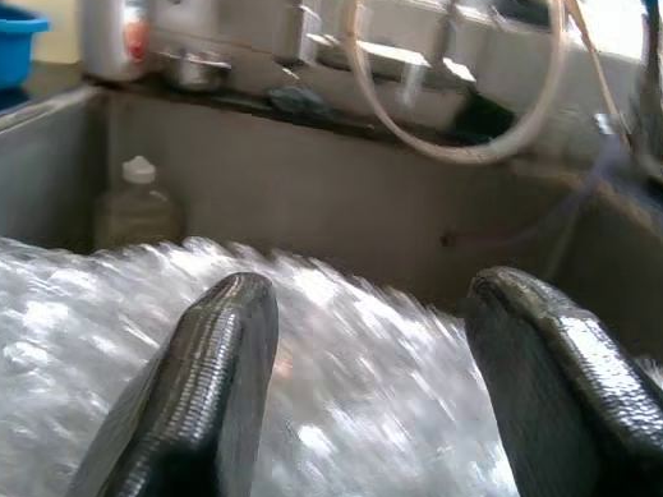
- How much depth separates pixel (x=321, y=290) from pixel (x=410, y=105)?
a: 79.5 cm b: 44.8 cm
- b
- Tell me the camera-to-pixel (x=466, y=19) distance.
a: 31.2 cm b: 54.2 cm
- b
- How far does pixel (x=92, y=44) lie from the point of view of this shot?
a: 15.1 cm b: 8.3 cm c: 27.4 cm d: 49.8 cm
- d
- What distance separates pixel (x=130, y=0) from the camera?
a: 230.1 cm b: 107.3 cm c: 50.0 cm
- c
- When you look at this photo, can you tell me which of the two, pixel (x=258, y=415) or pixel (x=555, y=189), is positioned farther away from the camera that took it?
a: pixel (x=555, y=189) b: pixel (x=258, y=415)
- a
